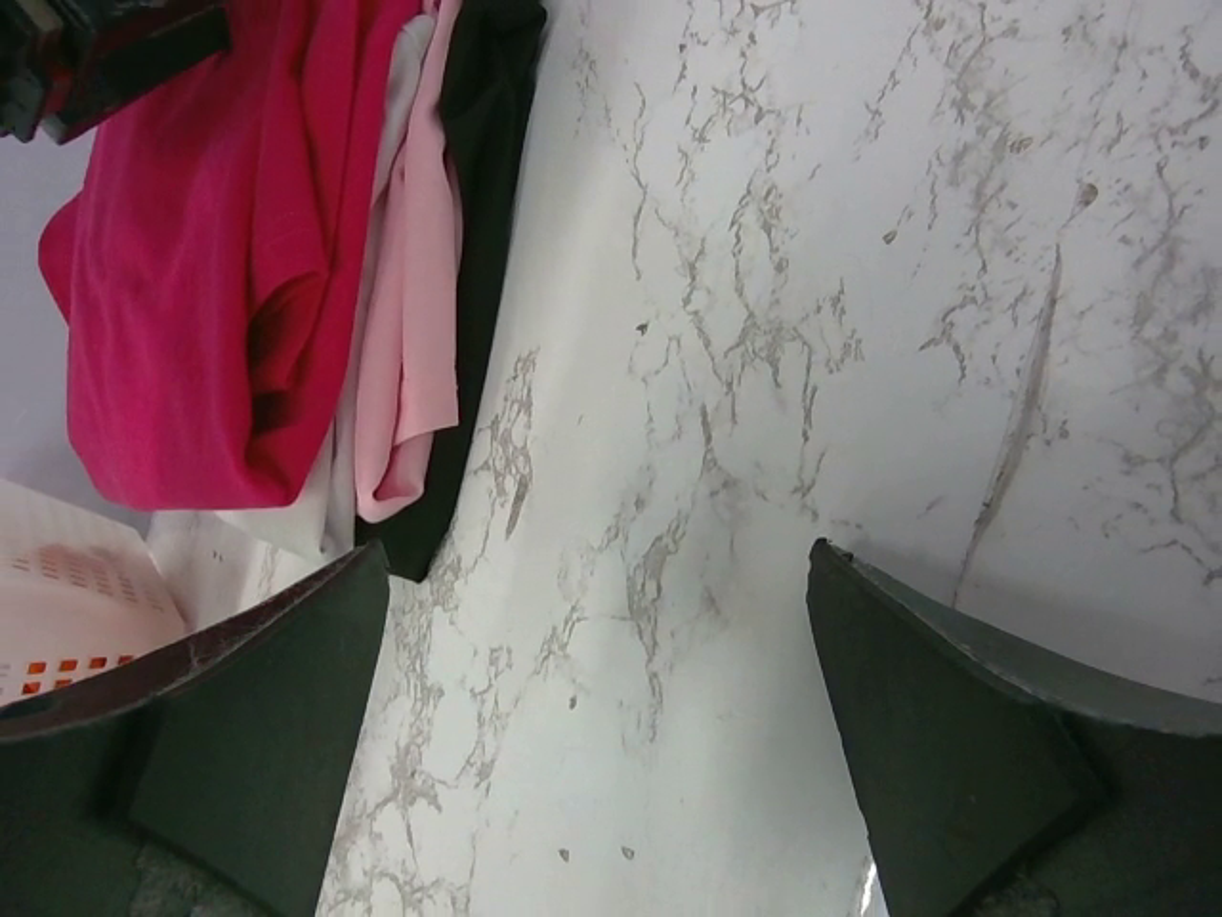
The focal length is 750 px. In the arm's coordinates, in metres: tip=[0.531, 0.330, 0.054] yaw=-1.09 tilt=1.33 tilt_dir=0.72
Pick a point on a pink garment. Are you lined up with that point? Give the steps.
Pink garment: pixel (405, 386)
Where the gripper would land if lowered vertically: (710, 589)
Offset right in the picture ≈ -0.103 m
Offset up in the picture ≈ 0.080 m
Picture right, in the arm's axes = (cos(yaw), sin(yaw)) = (cos(-1.09), sin(-1.09)) = (0.462, -0.887)
Picture up, in the arm's axes = (-sin(yaw), cos(yaw)) = (0.887, 0.462)
Move = offset right · picture right + offset up · picture up = -0.103 · (0.462, -0.887) + 0.080 · (0.887, 0.462) = (0.023, 0.128) m
Goal = tip + move = (0.531, 0.330) + (0.023, 0.128) = (0.554, 0.458) m
Length of the move = √(0.023² + 0.128²) = 0.130 m
Lined up (within 0.02 m)? 0.130 ≥ 0.02, so no
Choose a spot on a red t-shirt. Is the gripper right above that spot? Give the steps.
Red t-shirt: pixel (201, 262)
Where the gripper would land if lowered vertically: (710, 589)
Offset right in the picture ≈ -0.150 m
Offset up in the picture ≈ 0.126 m
Picture right, in the arm's axes = (cos(yaw), sin(yaw)) = (cos(-1.09), sin(-1.09)) = (0.462, -0.887)
Picture up, in the arm's axes = (-sin(yaw), cos(yaw)) = (0.887, 0.462)
Move = offset right · picture right + offset up · picture up = -0.150 · (0.462, -0.887) + 0.126 · (0.887, 0.462) = (0.042, 0.191) m
Goal = tip + move = (0.531, 0.330) + (0.042, 0.191) = (0.573, 0.521) m
Length of the move = √(0.042² + 0.191²) = 0.196 m
Lined up (within 0.02 m)? 0.196 ≥ 0.02, so no
